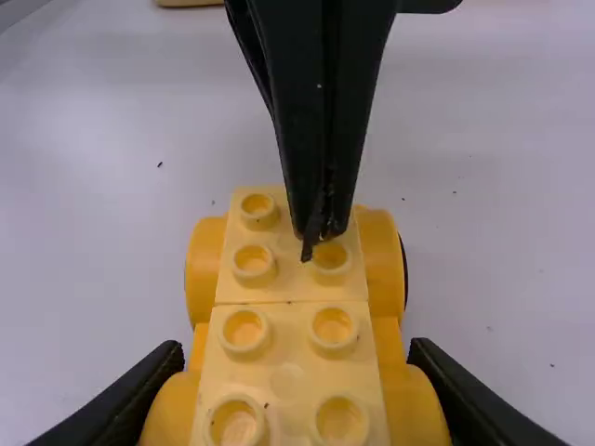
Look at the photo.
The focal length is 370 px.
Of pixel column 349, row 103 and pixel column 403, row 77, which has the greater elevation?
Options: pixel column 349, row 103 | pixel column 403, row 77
pixel column 349, row 103
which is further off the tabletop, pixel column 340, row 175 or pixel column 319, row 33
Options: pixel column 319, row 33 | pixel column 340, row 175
pixel column 319, row 33
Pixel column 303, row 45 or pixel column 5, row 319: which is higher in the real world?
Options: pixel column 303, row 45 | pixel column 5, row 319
pixel column 303, row 45
